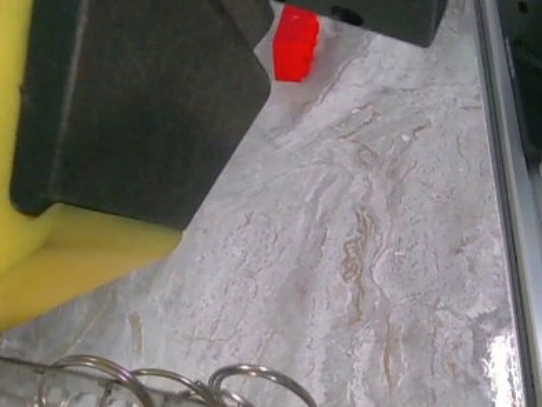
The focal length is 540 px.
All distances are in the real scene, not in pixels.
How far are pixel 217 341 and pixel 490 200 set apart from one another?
0.592 ft

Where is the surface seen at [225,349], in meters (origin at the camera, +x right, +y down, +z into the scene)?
(-0.023, 0.075, 0.273)

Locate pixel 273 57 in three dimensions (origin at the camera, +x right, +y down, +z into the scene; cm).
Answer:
(0.2, -10.1, 38.7)

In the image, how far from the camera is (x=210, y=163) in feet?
0.299

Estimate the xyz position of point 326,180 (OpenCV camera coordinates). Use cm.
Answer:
(3.5, -1.4, 33.8)

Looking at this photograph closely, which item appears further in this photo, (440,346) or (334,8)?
(440,346)

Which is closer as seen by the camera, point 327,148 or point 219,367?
point 219,367

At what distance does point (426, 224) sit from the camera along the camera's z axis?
31.1 centimetres

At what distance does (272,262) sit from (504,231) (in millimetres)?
136

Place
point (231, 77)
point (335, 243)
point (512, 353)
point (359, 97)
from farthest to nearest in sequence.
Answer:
1. point (359, 97)
2. point (335, 243)
3. point (512, 353)
4. point (231, 77)

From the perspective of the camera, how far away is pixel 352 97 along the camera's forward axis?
38.4 cm

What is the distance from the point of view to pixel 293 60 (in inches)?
15.18

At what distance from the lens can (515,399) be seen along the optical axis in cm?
24.4

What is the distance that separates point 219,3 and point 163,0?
14mm

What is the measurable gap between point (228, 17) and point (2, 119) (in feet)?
0.114

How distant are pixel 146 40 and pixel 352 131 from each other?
308 millimetres

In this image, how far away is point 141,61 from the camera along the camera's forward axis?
0.064 m

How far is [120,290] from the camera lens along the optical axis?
0.982ft

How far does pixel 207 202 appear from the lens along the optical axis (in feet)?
1.095

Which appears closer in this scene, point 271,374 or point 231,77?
point 231,77

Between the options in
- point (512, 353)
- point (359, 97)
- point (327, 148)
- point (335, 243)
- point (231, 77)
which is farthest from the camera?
point (359, 97)

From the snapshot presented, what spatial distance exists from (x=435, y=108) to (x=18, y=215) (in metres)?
0.347

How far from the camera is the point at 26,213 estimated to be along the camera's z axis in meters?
0.060
